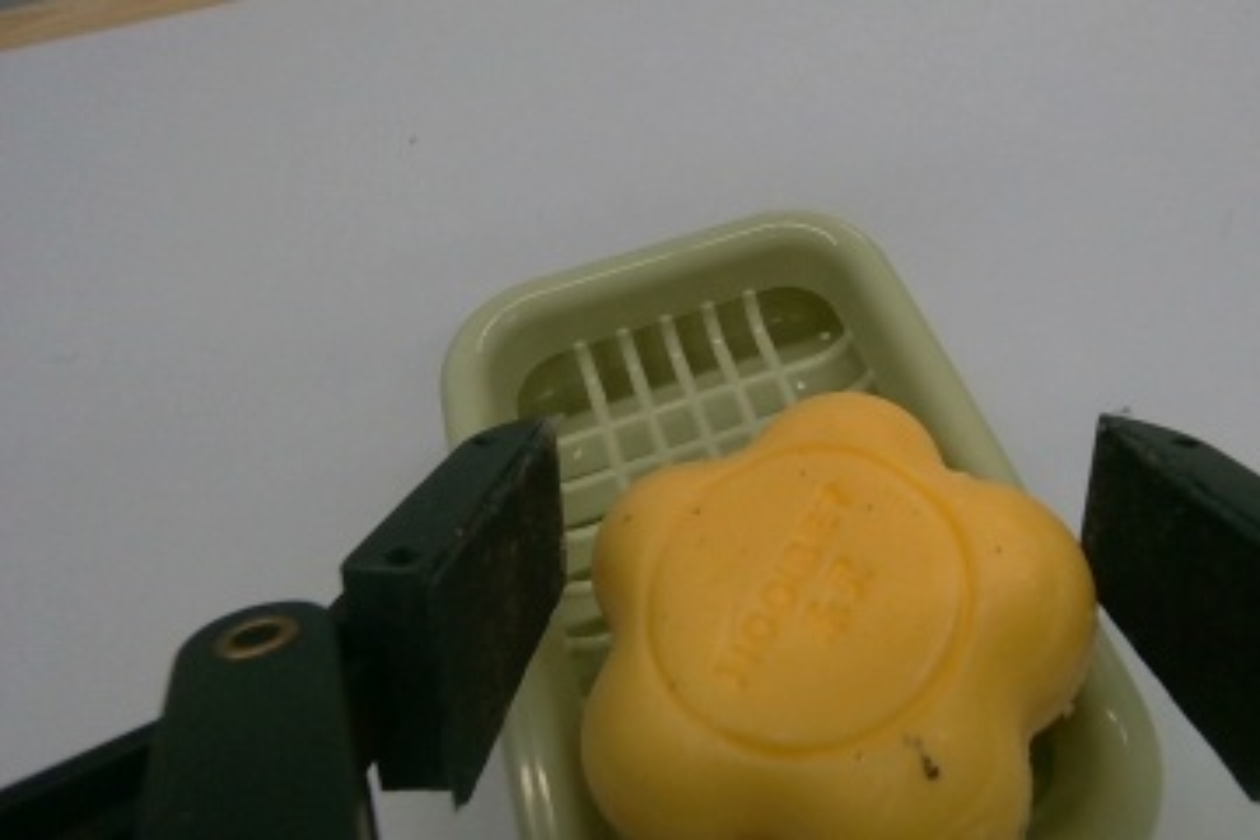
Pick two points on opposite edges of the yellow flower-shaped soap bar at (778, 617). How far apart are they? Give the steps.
Actual span ≈ 4.8 cm
Endpoints: (607, 617), (1093, 617)
Span in the image = 1093 - 607 = 486 px
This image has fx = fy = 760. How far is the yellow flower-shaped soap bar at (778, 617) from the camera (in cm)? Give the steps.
Distance from the camera = focal length * actual span / span in the image = 760 * 4.8 / 486 = 7.5 cm
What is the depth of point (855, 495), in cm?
7.7
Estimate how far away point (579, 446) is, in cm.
14.3
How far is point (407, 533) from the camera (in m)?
0.070
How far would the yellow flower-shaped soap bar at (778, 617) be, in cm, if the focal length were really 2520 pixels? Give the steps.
Distance from the camera = focal length * actual span / span in the image = 2520 * 4.8 / 486 = 24.9 cm
